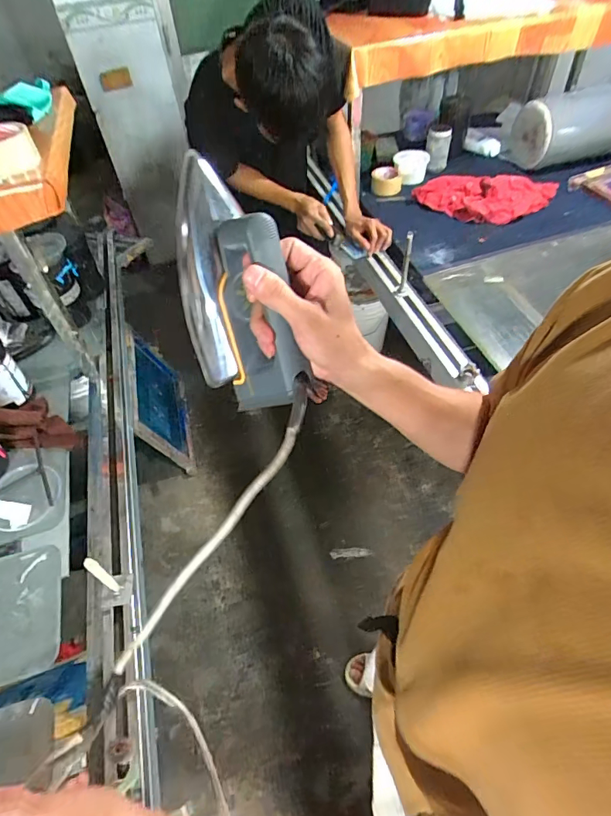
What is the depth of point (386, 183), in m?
1.371
